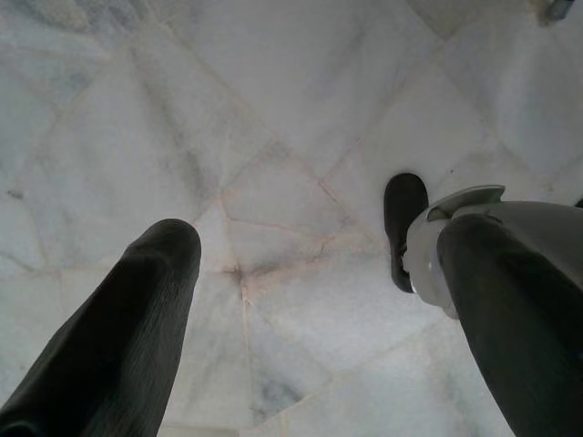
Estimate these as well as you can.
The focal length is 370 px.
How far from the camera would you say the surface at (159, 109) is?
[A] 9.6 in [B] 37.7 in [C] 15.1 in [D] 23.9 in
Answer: D
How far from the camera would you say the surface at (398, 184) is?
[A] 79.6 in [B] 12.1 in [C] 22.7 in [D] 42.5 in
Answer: C
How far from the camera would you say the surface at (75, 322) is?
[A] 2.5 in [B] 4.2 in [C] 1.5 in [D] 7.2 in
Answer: A
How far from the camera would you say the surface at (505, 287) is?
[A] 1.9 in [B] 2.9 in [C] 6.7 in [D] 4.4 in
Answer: B
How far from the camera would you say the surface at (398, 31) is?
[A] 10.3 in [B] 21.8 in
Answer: B
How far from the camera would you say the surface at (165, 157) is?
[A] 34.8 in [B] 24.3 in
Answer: B
